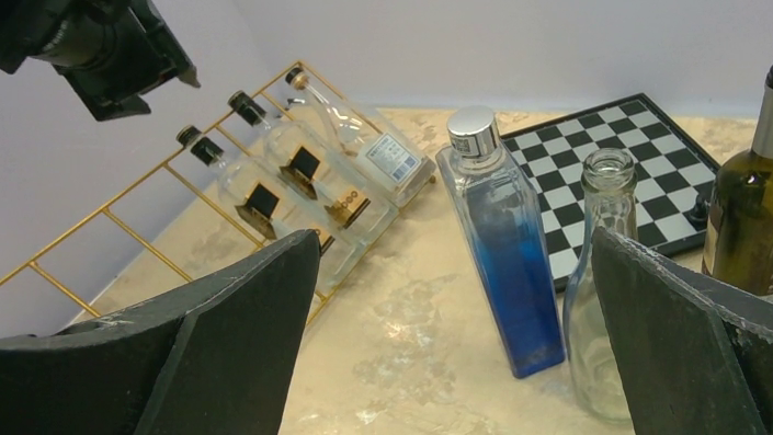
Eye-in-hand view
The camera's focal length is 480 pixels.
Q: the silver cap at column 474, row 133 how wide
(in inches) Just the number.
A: 1.3
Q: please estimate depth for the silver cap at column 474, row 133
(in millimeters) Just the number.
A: 315
